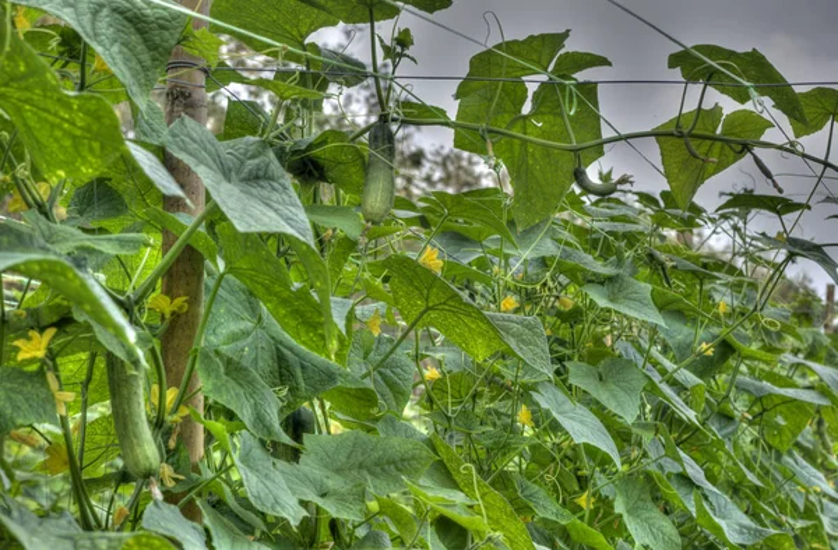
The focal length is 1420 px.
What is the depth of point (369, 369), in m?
1.825
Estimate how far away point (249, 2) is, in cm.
164.6
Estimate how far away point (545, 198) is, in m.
1.950
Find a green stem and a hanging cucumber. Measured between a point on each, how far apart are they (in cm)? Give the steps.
Green stem: pixel (76, 468), depth ≈ 135.9 cm
Hanging cucumber: pixel (131, 419), depth ≈ 128.9 cm
Gap across the image ≈ 8.7 cm
Depth gap = 135.9 - 128.9 = 7.0 cm
Straight-line distance = sqrt(gap across the image^2 + depth gap^2) = sqrt(8.7^2 + 7.0^2) = 11.2 cm
